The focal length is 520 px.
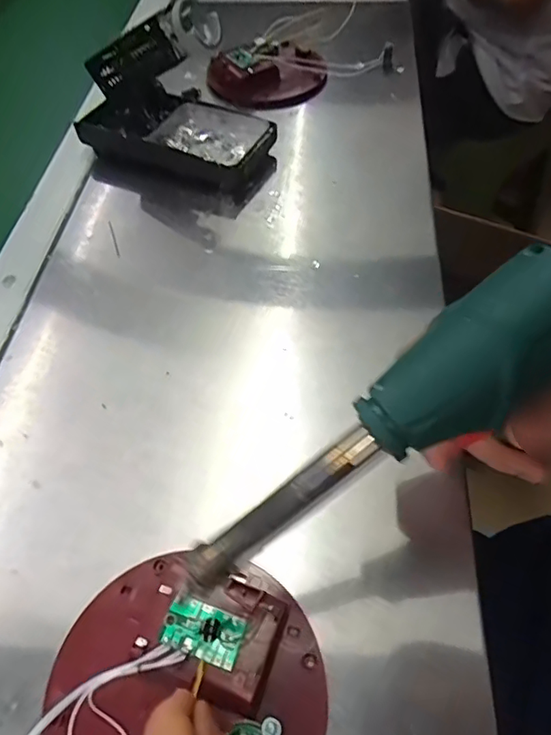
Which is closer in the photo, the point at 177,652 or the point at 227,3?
the point at 177,652

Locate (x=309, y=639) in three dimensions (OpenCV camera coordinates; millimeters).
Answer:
(16, 127, 245)

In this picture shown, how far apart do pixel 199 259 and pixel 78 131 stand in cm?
17.2

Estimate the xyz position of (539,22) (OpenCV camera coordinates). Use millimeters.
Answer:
(375, -489, 744)

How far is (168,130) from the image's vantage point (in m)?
0.48

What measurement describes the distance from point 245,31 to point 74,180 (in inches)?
14.63

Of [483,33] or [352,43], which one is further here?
[483,33]

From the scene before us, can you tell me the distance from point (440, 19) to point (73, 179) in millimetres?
798

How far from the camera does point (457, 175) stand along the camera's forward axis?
109.1 centimetres

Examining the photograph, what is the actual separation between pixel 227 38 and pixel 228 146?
33.3 cm

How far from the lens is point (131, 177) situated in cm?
48.1

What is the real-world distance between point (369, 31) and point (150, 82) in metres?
0.34

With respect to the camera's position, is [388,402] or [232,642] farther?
[232,642]

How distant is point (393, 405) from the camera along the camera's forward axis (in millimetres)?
174

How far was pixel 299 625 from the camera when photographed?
24.8 cm

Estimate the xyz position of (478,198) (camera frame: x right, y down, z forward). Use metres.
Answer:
(0.456, -0.380, 1.178)

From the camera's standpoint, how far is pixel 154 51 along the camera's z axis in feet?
1.31

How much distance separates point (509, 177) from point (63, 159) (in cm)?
99.2

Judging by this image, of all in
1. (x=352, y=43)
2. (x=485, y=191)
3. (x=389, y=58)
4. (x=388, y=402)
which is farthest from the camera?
(x=485, y=191)

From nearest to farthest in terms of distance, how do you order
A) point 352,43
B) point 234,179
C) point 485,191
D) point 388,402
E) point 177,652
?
point 388,402 < point 177,652 < point 234,179 < point 352,43 < point 485,191

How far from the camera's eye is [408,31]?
2.178ft

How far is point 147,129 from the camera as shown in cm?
47.3

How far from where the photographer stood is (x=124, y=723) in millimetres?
225
